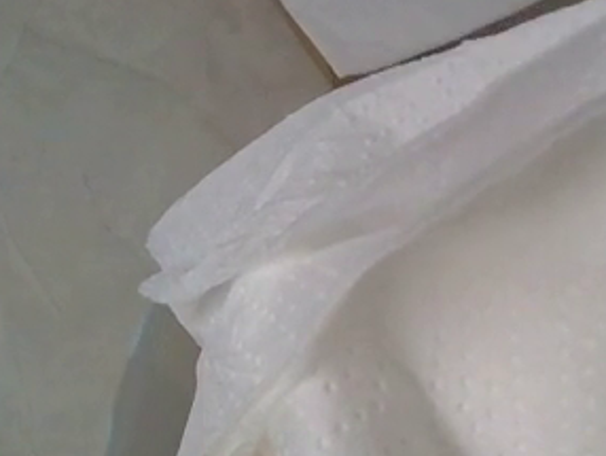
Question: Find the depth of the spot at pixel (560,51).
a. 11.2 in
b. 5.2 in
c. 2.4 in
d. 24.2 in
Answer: c

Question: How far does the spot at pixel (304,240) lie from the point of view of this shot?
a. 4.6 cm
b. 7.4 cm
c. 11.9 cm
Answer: b

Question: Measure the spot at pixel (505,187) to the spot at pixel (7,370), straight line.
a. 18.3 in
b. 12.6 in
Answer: a

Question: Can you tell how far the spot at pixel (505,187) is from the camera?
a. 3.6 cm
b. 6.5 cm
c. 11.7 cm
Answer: b

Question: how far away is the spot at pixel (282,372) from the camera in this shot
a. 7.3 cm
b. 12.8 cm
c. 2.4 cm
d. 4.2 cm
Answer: a

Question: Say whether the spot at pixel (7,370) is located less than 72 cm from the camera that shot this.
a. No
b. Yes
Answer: b

